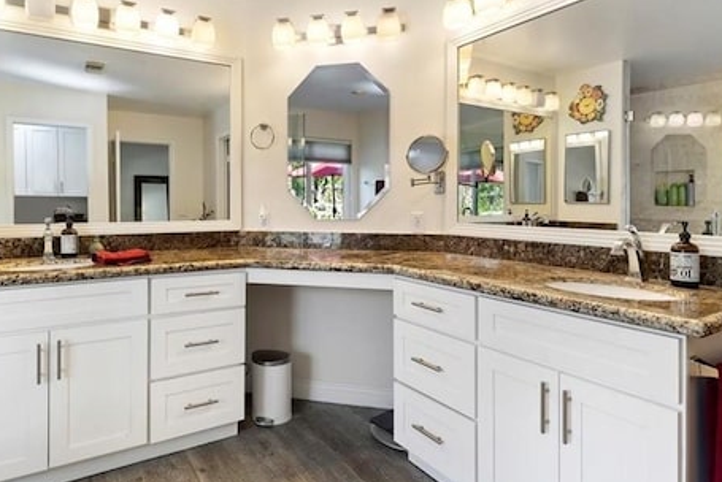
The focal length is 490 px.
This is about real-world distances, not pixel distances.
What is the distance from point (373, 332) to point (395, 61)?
4.92ft

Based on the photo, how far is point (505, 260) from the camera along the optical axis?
7.74 feet

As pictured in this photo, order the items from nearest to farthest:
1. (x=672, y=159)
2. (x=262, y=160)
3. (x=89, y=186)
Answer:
(x=672, y=159)
(x=89, y=186)
(x=262, y=160)

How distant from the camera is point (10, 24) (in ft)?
6.69

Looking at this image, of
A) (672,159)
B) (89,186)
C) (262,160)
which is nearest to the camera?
(672,159)

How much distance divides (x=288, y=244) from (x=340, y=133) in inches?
27.3

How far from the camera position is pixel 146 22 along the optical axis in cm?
242

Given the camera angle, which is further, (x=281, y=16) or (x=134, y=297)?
(x=281, y=16)

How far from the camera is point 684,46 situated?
1.73 meters

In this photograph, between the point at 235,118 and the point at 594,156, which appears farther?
the point at 235,118

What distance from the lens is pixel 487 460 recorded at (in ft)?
5.86

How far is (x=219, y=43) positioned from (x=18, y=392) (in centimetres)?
198

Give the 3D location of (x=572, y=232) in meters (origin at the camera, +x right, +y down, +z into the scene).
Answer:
(0.86, -0.04, 2.11)

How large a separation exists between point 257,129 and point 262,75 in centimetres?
31

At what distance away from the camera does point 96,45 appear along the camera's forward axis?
7.48ft

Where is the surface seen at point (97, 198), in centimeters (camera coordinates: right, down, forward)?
(-133, -21, 233)

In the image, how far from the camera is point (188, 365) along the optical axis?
2.13m

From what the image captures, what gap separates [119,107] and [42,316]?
1.17 m

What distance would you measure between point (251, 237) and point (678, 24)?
2.12 m

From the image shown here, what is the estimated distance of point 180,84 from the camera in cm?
255

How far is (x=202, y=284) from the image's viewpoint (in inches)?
84.3

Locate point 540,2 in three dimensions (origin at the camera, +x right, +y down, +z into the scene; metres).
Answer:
(0.77, -1.04, 2.14)

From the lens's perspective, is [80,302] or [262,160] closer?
[80,302]
